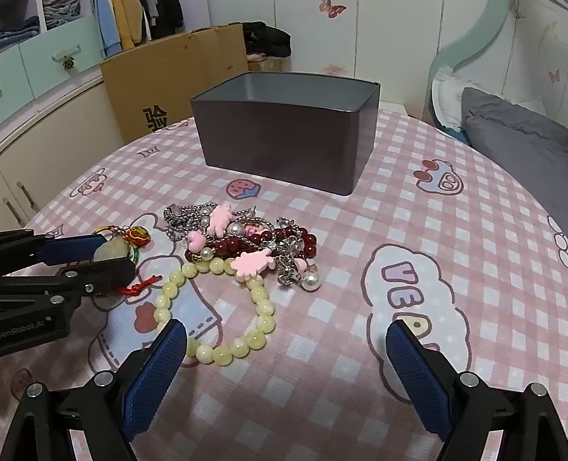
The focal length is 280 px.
**Judging by depth only, is the spot at (221,221) nearer to the viewer than the spot at (348,174)? Yes or no?**
Yes.

**how far away is the spot at (153,431) from the camera in this shot
In millimeters, please.**
94 millimeters.

**The spot at (170,171) farther than the spot at (260,260) by? In millimeters, please.**
99 millimeters.

**Can you tell how far the spot at (378,353) is from the camera? In millimeters, please.**
119 millimeters.

**Can you estimate how far the spot at (170,171) is from the spot at (221,221)? In millimeters, please.**
121 millimeters.

**What's the straight distance from the spot at (206,438) over to the spot at (260,260)? In millimeters, please.**
95 millimeters.

